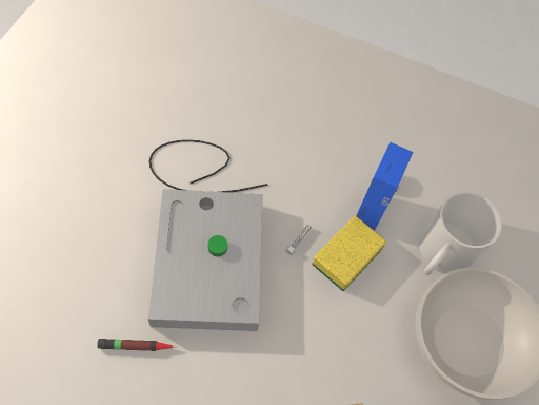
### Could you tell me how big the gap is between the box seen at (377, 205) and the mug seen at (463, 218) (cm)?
6.4 centimeters

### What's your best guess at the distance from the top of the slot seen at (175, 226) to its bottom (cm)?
0.4 centimeters

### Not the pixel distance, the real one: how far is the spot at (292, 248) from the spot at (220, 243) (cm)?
10.6 centimeters

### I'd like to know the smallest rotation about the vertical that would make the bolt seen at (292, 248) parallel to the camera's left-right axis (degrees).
55°

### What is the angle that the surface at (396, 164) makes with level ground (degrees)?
0°

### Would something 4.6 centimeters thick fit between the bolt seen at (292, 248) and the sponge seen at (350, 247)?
No

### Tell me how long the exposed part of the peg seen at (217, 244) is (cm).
1.2 centimeters

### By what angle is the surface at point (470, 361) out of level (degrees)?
0°

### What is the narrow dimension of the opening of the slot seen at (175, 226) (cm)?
1.7 centimeters

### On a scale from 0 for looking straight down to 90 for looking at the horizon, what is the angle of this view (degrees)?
28°

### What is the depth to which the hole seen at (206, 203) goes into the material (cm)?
2.4 centimeters

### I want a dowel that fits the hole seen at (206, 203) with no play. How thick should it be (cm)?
2.0 centimeters

